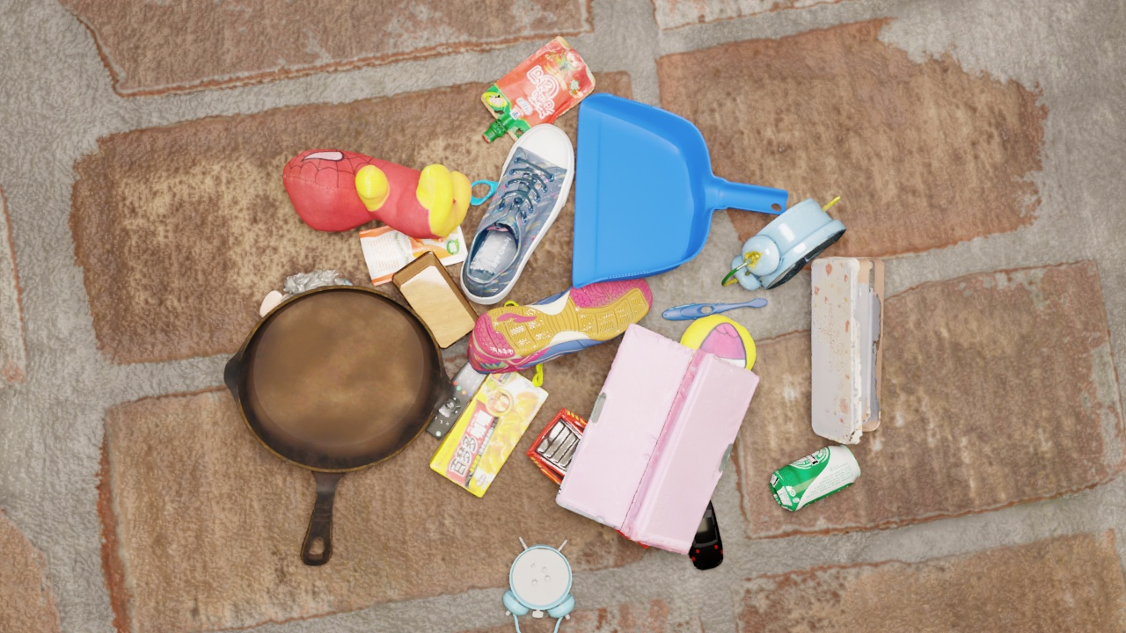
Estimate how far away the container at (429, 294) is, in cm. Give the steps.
Edges: (409, 262), (462, 337)
Physical size ~ 10.9 cm
Apparent size = sqrt((462 - 409)**2 + (337 - 262)**2) = 92 px
Focal length ~ 810 px
Distance from the camera = focal length * physical size / apparent size = 810 * 10.9 / 92 = 96.0 cm
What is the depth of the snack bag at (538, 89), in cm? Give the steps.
Edges: (483, 137), (583, 60)
Physical size ~ 15.7 cm
Apparent size = sqrt((583 - 483)**2 + (137 - 60)**2) = 126 px
Distance from the camera = focal length * physical size / apparent size = 810 * 15.7 / 126 = 100.9 cm
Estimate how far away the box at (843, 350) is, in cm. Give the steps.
Edges: (846, 257), (846, 444)
Physical size ~ 22.4 cm
Apparent size = 444 - 257 = 187 px
Distance from the camera = focal length * physical size / apparent size = 810 * 22.4 / 187 = 97.0 cm
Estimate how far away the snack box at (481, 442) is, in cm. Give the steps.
Edges: (524, 377), (454, 483)
Physical size ~ 15.4 cm
Apparent size = sqrt((524 - 454)**2 + (483 - 377)**2) = 127 px
Distance from the camera = focal length * physical size / apparent size = 810 * 15.4 / 127 = 98.2 cm
